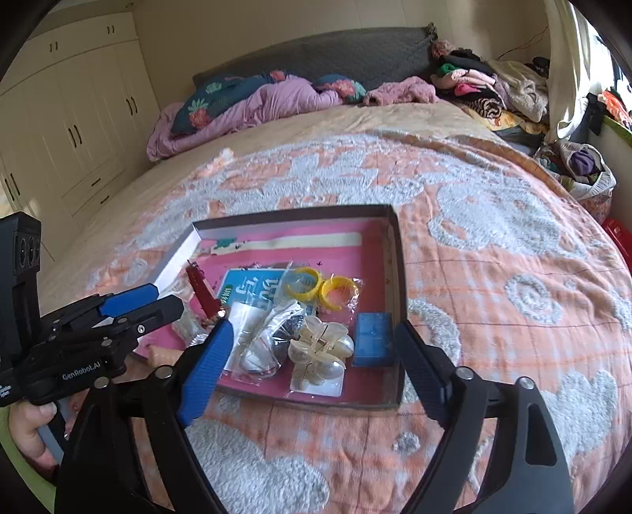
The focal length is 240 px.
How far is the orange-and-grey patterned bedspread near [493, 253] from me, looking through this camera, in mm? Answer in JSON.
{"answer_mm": 226}
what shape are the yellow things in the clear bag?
Round, like rings
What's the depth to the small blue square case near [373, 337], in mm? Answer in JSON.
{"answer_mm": 168}
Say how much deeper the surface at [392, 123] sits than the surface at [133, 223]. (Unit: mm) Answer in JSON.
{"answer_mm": 174}
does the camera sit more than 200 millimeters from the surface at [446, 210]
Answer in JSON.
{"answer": true}
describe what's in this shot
A gripper reaches toward a shallow pink-lined box of small items, including a hair claw clip and yellow rings, on a patterned bed with clothes piled at the back and cream cupboards on the left.
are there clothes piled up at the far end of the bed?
Yes, a pile at the back right
